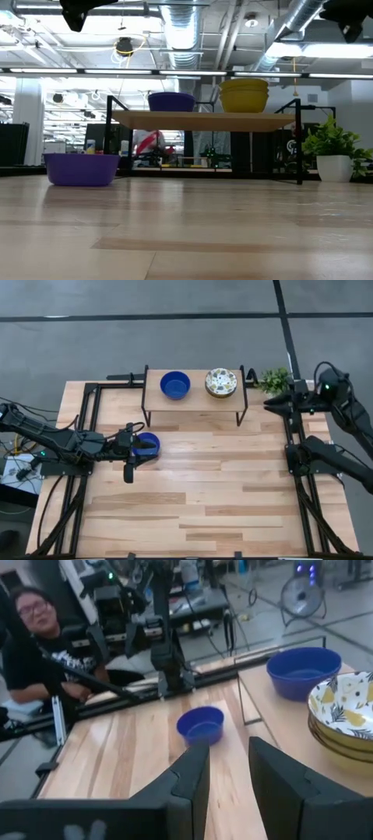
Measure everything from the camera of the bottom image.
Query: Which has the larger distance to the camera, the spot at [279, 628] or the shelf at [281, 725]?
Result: the spot at [279, 628]
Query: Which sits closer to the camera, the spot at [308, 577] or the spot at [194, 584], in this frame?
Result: the spot at [194, 584]
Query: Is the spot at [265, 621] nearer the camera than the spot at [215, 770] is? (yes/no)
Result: no
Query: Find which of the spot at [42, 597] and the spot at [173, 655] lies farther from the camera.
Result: the spot at [42, 597]
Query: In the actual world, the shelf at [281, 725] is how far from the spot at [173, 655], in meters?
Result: ~0.48 m
